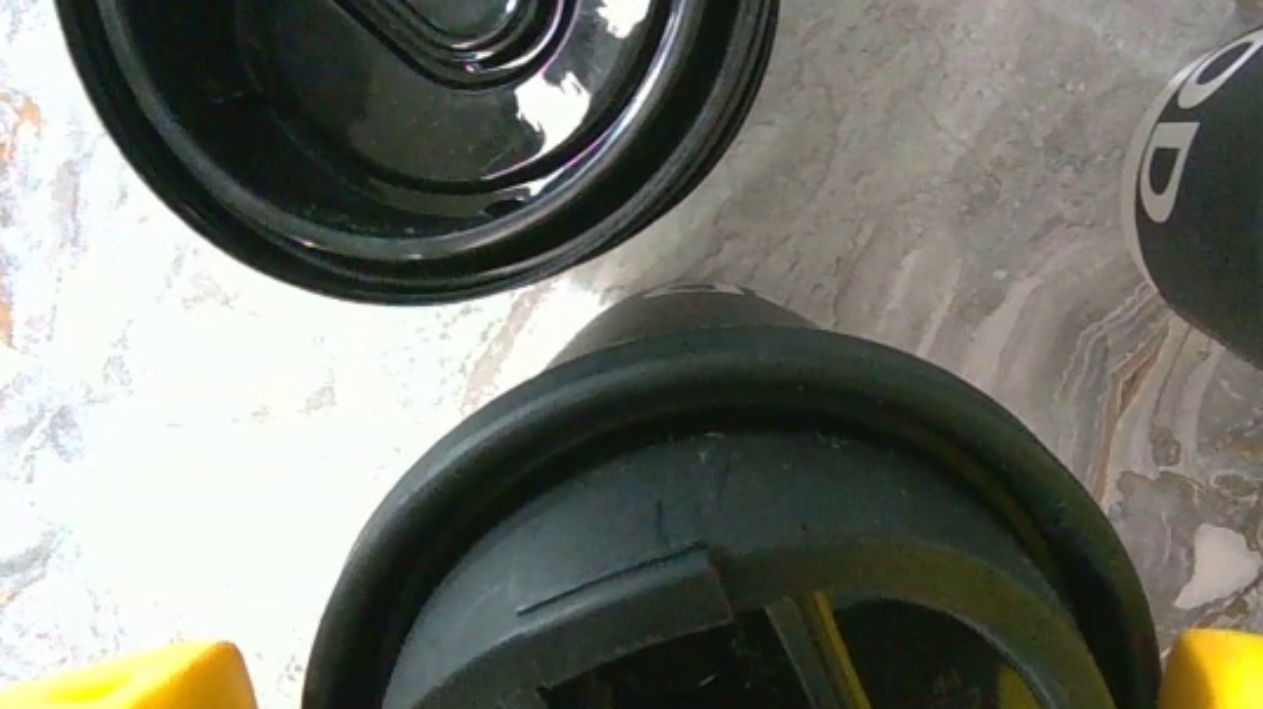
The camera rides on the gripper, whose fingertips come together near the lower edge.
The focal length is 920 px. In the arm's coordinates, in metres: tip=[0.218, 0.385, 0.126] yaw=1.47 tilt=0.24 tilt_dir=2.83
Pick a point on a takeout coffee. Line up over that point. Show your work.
Takeout coffee: at (734, 641)
Going straight down, the gripper lands at: (711, 681)
Offset right in the picture ≈ 0.002 m
Offset up in the picture ≈ 0.011 m
Picture right, in the arm's axes = (cos(yaw), sin(yaw)) = (cos(1.47), sin(1.47)) = (0.101, 0.995)
Picture up, in the arm's axes = (-sin(yaw), cos(yaw)) = (-0.995, 0.101)
Move = offset right × picture right + offset up × picture up = 0.002 × (0.101, 0.995) + 0.011 × (-0.995, 0.101) = (-0.011, 0.003) m
New position = tip + move = (0.218, 0.385) + (-0.011, 0.003) = (0.207, 0.388) m
Distance to move = √((-0.011)² + 0.003²) = 0.011 m
Lined up before moving (within 0.02 m)? 0.011 < 0.02, so yes
